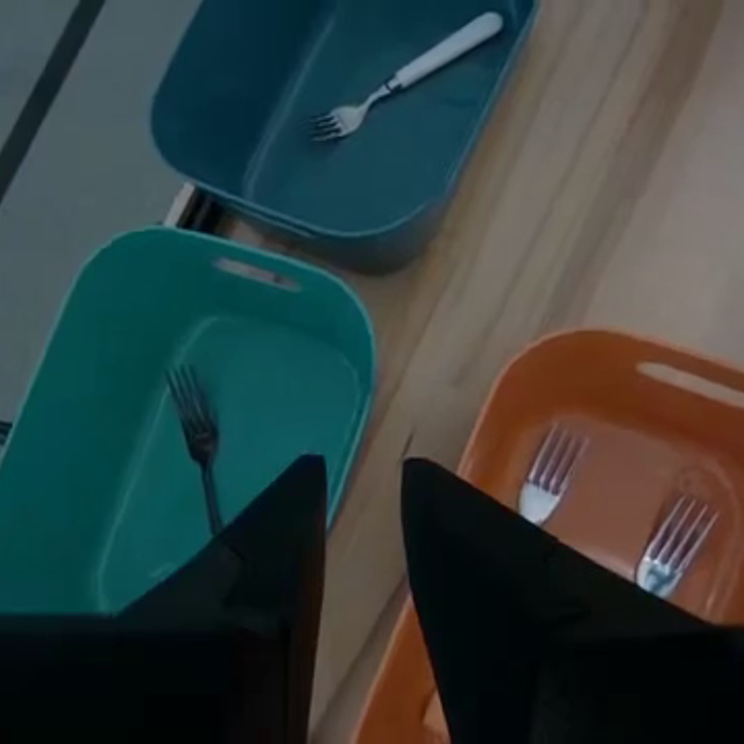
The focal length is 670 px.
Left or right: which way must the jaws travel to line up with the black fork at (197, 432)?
Left

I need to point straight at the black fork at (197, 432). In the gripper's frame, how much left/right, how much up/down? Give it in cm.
9.5 centimeters to the left and 14.3 centimeters down

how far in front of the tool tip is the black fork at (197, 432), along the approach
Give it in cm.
33.9 centimeters

